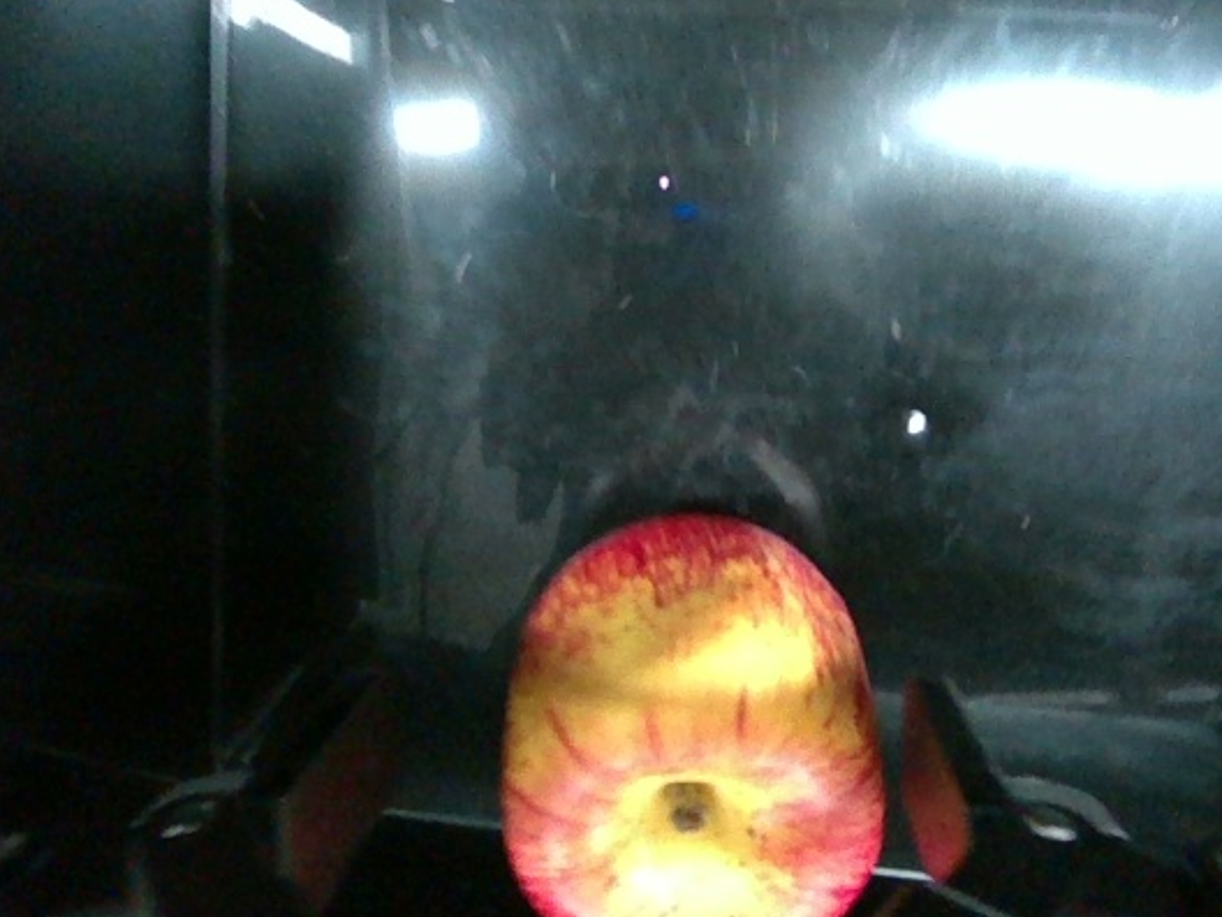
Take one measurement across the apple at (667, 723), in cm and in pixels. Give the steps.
Real size ≈ 6.0 cm
Endpoints: (508, 723), (875, 723)
Size in pixels = 875 - 508 = 367 px
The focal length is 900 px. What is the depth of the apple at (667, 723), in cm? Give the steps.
Distance from the camera = focal length × real size / size in pixels = 900 × 6.0 / 367 = 14.7 cm
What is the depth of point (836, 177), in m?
0.179
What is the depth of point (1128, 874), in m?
0.103
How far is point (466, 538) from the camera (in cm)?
19.9
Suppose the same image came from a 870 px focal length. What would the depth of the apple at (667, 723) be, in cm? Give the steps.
Distance from the camera = focal length × real size / size in pixels = 870 × 6.0 / 367 = 14.2 cm
